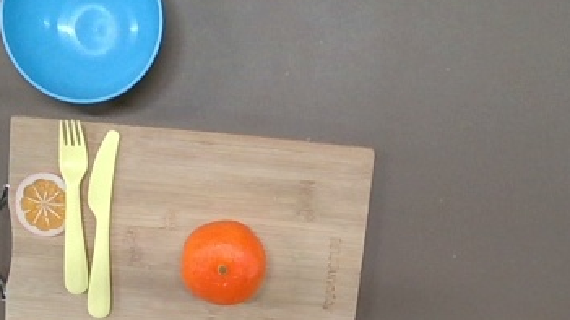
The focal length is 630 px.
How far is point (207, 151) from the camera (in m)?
0.57
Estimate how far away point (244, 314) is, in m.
0.59
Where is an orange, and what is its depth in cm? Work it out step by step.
Position in the image: (223, 252)
Edges: (182, 263), (265, 263)
Apparent size = 265 - 182 = 83 px
Real size: about 7.0 cm
Distance from the camera = focal length * real size / apparent size = 630 * 7.0 / 83 = 53.1 cm
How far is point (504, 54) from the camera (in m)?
0.56
